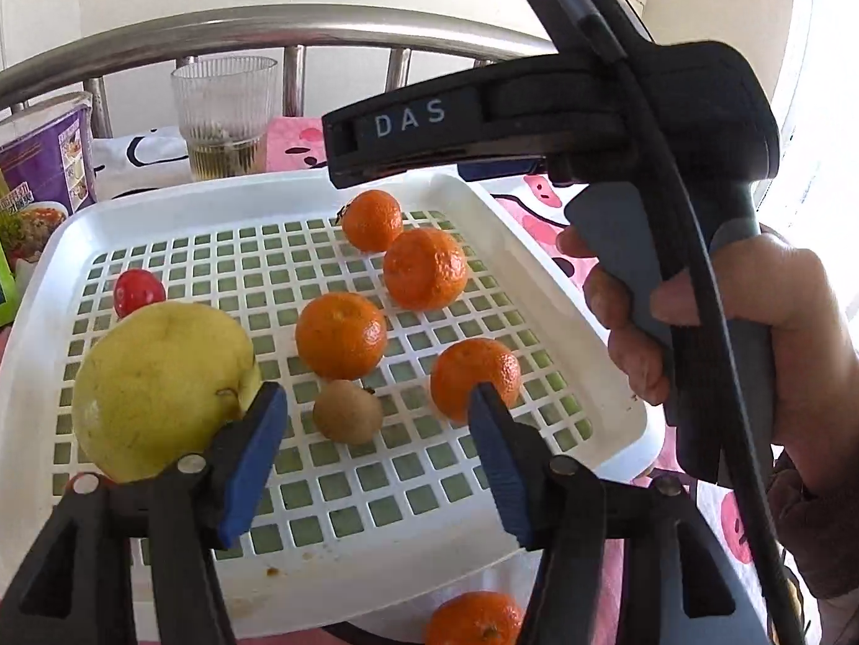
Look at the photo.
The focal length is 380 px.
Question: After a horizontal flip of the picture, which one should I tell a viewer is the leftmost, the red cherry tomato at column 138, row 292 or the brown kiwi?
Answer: the brown kiwi

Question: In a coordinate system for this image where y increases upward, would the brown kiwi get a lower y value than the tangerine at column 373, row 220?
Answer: yes

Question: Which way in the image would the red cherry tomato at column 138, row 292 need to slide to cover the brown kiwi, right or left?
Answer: right

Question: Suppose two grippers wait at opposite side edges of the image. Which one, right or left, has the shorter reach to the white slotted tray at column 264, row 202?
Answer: left

